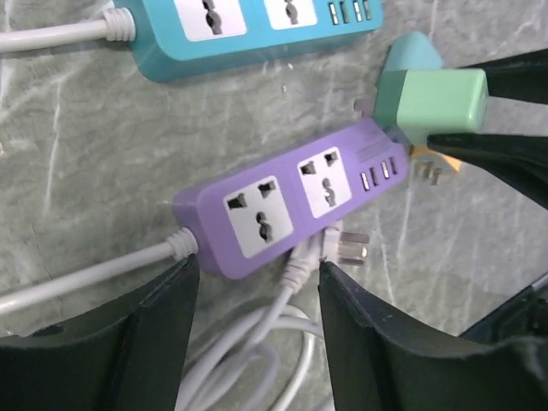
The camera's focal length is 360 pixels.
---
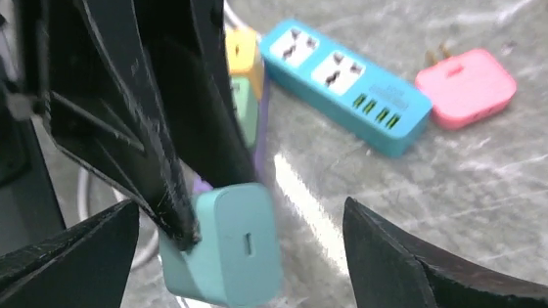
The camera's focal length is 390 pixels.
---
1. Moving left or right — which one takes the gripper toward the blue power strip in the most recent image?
right
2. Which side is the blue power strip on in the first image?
left
